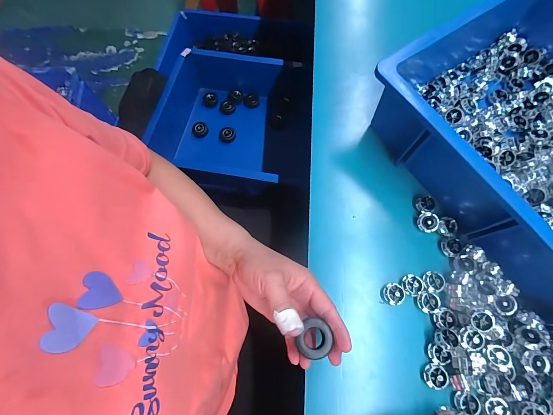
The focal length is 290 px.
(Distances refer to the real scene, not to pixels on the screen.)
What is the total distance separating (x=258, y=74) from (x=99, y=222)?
60.1cm

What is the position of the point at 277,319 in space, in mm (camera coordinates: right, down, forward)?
(1, 108, 278)

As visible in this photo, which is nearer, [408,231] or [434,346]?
[434,346]

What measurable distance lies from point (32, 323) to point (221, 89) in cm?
71.2

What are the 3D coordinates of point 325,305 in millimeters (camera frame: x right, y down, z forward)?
(50, 100, 292)

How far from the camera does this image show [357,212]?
0.394 meters

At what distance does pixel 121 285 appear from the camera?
0.732 ft

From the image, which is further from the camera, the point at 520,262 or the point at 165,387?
the point at 520,262

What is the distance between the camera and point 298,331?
0.269m

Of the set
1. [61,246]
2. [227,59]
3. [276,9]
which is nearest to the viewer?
[61,246]

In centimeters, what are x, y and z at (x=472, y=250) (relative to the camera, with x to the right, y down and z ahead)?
(24.4, 5.4, 35.8)

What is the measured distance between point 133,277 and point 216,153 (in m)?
0.517

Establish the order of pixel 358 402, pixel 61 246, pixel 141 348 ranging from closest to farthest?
1. pixel 61 246
2. pixel 141 348
3. pixel 358 402

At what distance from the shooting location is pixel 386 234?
384mm

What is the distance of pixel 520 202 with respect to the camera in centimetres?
28.2

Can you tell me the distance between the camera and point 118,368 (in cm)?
21.0

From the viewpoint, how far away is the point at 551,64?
0.421m

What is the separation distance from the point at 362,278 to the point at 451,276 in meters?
0.106

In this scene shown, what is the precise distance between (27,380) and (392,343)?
0.331 meters

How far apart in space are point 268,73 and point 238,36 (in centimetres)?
66.9

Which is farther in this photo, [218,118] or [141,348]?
[218,118]

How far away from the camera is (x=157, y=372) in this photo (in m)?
0.240

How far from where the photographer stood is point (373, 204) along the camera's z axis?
401mm
